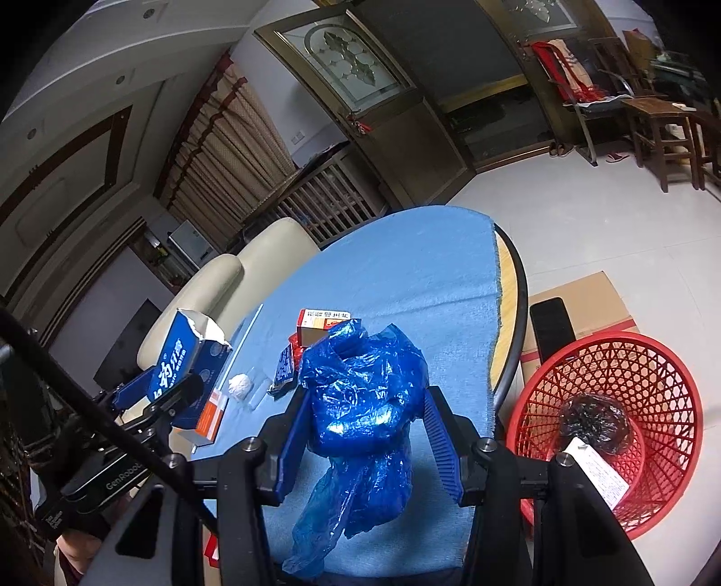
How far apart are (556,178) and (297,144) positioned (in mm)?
2570

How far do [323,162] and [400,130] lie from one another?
2.265ft

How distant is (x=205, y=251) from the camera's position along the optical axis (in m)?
4.004

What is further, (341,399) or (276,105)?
(276,105)

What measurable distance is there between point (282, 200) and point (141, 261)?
3.133m

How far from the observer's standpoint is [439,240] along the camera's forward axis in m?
0.509

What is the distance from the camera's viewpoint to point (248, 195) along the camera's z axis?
3248mm

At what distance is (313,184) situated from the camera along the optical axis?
86.09 inches

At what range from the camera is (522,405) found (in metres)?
0.255

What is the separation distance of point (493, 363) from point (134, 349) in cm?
465.3

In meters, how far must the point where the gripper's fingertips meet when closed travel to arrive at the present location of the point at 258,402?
0.431

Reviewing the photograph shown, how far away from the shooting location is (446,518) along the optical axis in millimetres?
188

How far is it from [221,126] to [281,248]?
280.2 cm

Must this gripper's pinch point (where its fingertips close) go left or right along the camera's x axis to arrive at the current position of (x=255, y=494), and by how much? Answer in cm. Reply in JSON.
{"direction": "left", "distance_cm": 3.0}

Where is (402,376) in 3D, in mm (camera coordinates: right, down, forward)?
(16, 25, 116)

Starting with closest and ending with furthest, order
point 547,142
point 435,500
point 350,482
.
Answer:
point 350,482
point 435,500
point 547,142

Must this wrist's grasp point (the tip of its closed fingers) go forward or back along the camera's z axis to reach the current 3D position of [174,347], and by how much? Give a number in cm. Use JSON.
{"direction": "forward", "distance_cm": 2.7}

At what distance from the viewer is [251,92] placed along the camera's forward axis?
2.080m

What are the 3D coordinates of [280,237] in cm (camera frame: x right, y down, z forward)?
(-36.8, -34.4, 112.6)

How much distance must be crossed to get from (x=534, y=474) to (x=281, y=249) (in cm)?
118.8

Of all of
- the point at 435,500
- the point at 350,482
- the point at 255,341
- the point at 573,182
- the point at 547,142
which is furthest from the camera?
the point at 547,142

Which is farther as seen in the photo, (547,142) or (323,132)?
(323,132)

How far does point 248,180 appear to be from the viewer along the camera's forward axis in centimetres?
305.3

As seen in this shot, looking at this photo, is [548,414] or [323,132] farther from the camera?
[323,132]

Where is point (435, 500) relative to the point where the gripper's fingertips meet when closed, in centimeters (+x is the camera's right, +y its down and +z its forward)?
(6.1, 12.6, 7.3)

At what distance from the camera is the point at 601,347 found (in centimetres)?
23.7

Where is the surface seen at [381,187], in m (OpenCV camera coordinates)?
(0.134, -1.069, 2.108)
